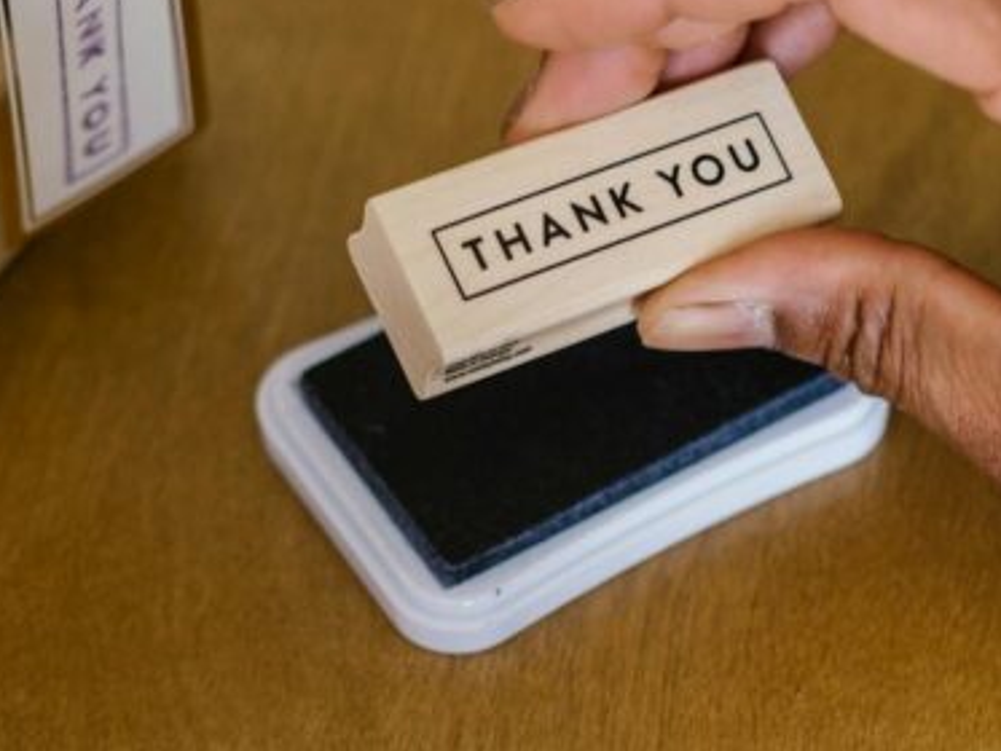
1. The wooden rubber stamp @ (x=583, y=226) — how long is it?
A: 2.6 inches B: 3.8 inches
A
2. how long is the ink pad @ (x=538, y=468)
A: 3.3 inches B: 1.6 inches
A
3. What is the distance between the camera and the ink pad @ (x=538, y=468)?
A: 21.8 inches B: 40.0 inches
A
